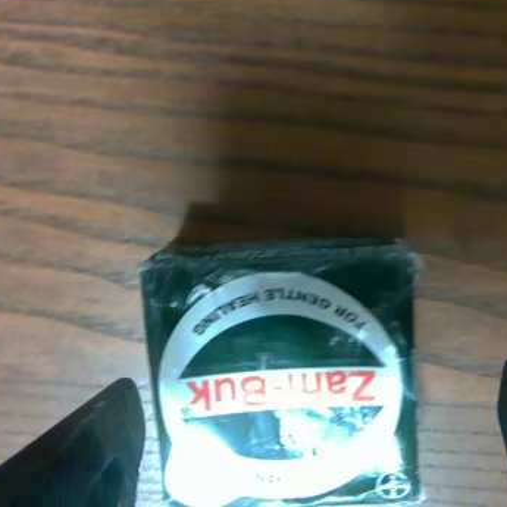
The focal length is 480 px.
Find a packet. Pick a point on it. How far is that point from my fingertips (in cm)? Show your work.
Where the fingertips would meet: pixel (307, 415), depth ≈ 9.5 cm
Packet: pixel (281, 316), depth ≈ 10.6 cm
Forward = object depth - fingertip depth = 10.6 - 9.5 = 1.1 cm
Right of the fingertips ≈ -0.6 cm
Down from the fingertips ≈ -1.8 cm
Straight-line distance = √(forward² + right² + down²) = √(1.1² + (-0.6)² + (-1.8)²) = 2.2 cm
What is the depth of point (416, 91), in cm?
12.3
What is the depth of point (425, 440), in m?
0.136
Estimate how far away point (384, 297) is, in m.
0.106
